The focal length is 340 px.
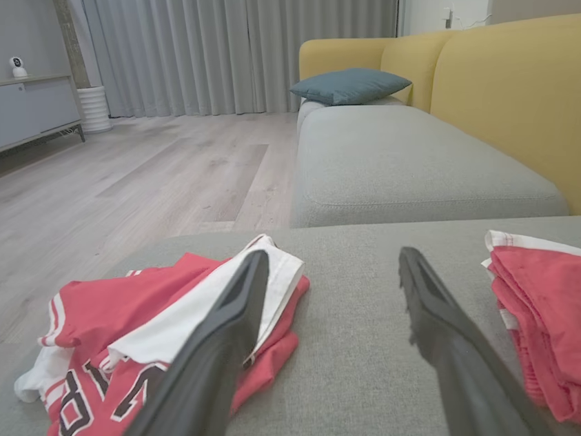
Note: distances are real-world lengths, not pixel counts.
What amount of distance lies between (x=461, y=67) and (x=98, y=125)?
2977 millimetres

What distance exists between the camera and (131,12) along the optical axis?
3.42m

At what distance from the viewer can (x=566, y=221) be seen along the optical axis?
42.6 cm

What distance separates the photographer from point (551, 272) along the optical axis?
0.772 feet

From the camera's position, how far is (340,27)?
3359mm

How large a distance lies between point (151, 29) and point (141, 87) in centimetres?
57.0

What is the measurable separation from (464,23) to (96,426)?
2301 millimetres

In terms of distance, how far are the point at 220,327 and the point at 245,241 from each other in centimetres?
38.6

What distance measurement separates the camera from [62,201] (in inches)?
66.71

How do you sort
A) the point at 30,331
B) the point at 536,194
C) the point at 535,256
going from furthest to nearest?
the point at 30,331 > the point at 536,194 > the point at 535,256

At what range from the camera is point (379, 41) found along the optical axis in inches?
104.07

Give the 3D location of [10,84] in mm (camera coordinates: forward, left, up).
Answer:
(2166, 1661, 795)

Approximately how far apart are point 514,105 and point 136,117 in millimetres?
3753

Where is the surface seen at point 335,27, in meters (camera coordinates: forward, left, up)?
(3.362, -0.460, 1.894)

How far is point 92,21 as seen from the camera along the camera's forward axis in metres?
3.47

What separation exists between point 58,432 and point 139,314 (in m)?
0.09

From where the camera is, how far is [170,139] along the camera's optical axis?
2.75 meters

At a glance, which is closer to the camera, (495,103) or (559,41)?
(559,41)

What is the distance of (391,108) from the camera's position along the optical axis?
57.74 inches

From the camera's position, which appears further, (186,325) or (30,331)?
(30,331)

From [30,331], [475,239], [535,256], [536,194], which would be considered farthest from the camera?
[30,331]

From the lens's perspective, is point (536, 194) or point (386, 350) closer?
point (386, 350)

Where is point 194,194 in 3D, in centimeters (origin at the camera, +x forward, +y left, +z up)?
(167.5, 45.1, 11.2)
